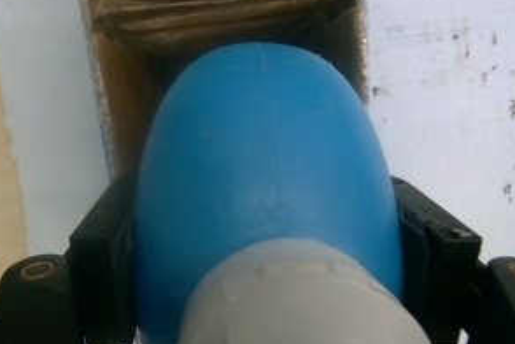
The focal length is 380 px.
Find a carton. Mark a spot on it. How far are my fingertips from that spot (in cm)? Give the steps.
Where the fingertips would meet: pixel (251, 195), depth ≈ 11.4 cm
Carton: pixel (169, 7), depth ≈ 15.2 cm
Ahead = object depth - fingertip depth = 15.2 - 11.4 = 3.8 cm
Right of the fingertips ≈ -3.0 cm
Down from the fingertips ≈ -7.3 cm
Total distance = √(ahead² + right² + down²) = √(3.8² + (-3.0)² + (-7.3)²) = 8.8 cm
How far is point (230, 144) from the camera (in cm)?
7.7
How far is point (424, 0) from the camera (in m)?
0.301
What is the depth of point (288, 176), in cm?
7.4
